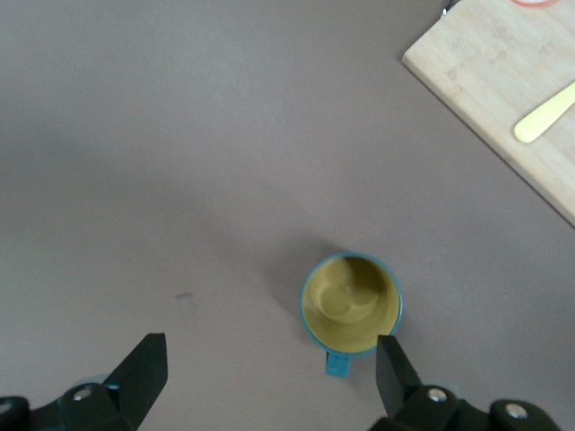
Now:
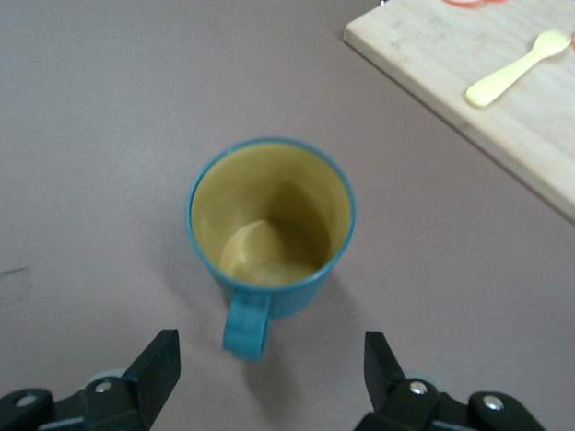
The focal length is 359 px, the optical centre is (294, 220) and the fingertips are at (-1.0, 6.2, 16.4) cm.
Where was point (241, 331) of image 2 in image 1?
[335, 367]
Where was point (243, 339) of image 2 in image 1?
[336, 370]
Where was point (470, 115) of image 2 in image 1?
[515, 150]
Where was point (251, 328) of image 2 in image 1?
[340, 367]
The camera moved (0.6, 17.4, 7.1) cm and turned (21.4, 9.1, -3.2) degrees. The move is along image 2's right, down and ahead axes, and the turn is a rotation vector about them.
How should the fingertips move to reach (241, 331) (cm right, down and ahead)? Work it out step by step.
Match in image 1: (335, 367)
Lens distortion: small
Without the rotation = (335, 367) rotated by (-21.4, -9.1, 3.2) degrees = (265, 563)
Shift in y = 563 - 331 = 232 px
Pixels from centre = 563 - 220 = 343 px
Depth = (focal length * move down - pixels from centre * move ahead) / shift = (359 * 17.4 - 343 * 7.1) / 232 = (6246.6 - 2435.3) / 232 = 3811.3 / 232 = 16.4 cm
Right of the camera = (x - centre x) * depth / focal length = (241 - 294) * 16.4 / 359 = -2.4 cm
Down from the camera = (y - centre y) * depth / focal length = (331 - 220) * 16.4 / 359 = 5.1 cm
Offset = (right, down, depth) - fingertips = (-2.4, 5.1, 16.4) - (-1.0, 6.2, 16.4) = (-1.4, -1.1, 0.0) cm
Would closing now pinch that exact spot? maybe
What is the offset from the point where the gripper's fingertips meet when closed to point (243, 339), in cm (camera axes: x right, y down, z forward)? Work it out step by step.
Match in image 1: (336, 370)
Lens distortion: small
Without the rotation = (336, 370) rotated by (-21.4, -9.1, 3.2) degrees = (267, 567)
Shift in y = 567 - 339 = 228 px
Pixels from centre = 567 - 220 = 347 px
Depth = (focal length * move down - pixels from centre * move ahead) / shift = (359 * 17.4 - 347 * 7.1) / 228 = (6246.6 - 2463.7) / 228 = 3782.9 / 228 = 16.6 cm
Right of the camera = (x - centre x) * depth / focal length = (243 - 294) * 16.6 / 359 = -2.4 cm
Down from the camera = (y - centre y) * depth / focal length = (339 - 220) * 16.6 / 359 = 5.5 cm
Offset = (right, down, depth) - fingertips = (-2.4, 5.5, 16.6) - (-1.0, 6.2, 16.4) = (-1.4, -0.7, 0.2) cm
Would closing now pinch that exact spot? yes
